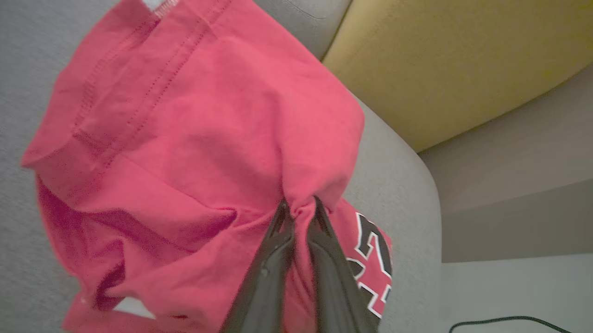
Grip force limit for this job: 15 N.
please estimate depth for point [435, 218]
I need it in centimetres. about 40.8 cm
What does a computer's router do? A router passes data between networks, such as a home network and the internet.
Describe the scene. A gripper is pinching a crumpled reddish-pink garment with black and white lettering on it. The garment lies on a grey upholstered seat, with a yellow cushion or backrest beside it. A pale surface with a dark cable is visible at the lower right.
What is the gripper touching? A bunched-up piece of reddish-pink fabric
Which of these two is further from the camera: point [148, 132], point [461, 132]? point [461, 132]
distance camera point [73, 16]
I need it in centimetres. about 17.9 cm
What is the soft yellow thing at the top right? A cushion or backrest
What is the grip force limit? The grip force limit is 15 N.
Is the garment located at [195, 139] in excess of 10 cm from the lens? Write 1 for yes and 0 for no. 1
